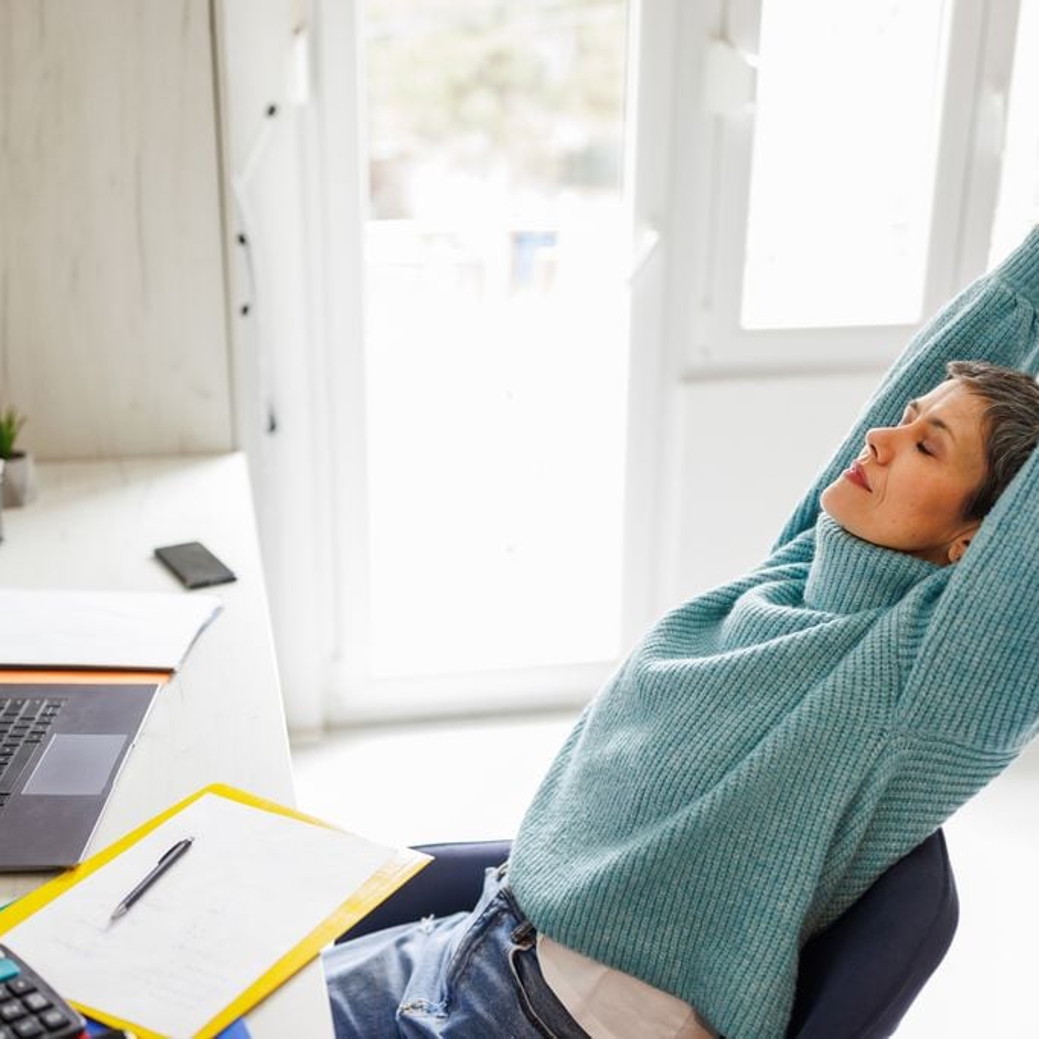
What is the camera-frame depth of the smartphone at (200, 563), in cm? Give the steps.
Edge pixels: (154, 550), (237, 578)
Real span across the line of sight ≈ 12.0 cm
Span in pixels = sqrt((237 - 154)^2 + (578 - 550)^2) = 88 px
Focal length ≈ 1320 px
Distance from the camera = focal length * real span / span in pixels = 1320 * 12.0 / 88 = 180.0 cm
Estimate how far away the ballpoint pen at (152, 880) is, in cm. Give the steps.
Edge pixels: (192, 837), (109, 921)
Real span across the line of sight ≈ 9.9 cm
Span in pixels = sqrt((192 - 109)^2 + (921 - 837)^2) = 118 px
Distance from the camera = focal length * real span / span in pixels = 1320 * 9.9 / 118 = 110.7 cm
